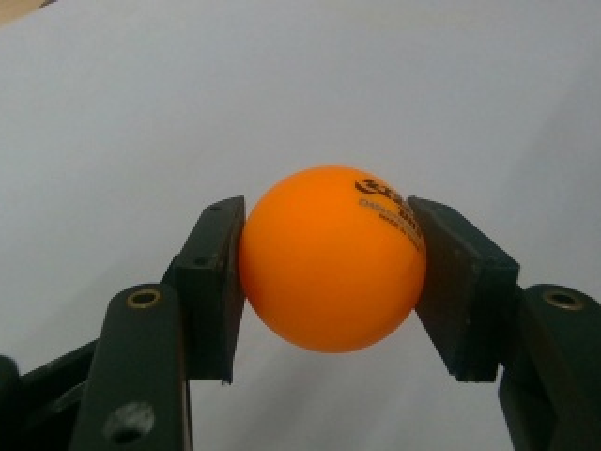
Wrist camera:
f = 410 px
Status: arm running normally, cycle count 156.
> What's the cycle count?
156 cycles.
> So how far away from us is the surface at (x=402, y=136) in this picture? Reply in plain English.
I'd estimate 21.4 cm.
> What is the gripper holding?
It is holding an orange ping-pong ball.
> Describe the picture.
Two dark gripper jaws hold an orange ball with black printing above a plain, pale surface.
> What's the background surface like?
A plain, pale grey-white surface.
> What's the spatial distance between the orange ping-pong ball at (x=333, y=260) and the surface at (x=412, y=175)? Reply in plain English.
Just about 13.4 cm.
> Could you tell me how far apart the surface at (x=564, y=139) and the surface at (x=339, y=433) really are? Reply in plain English.
19.3 cm
> Give me the depth of the orange ping-pong ball at (x=333, y=260). Reply in plain English.
It's roughly 7.8 cm from the lens.
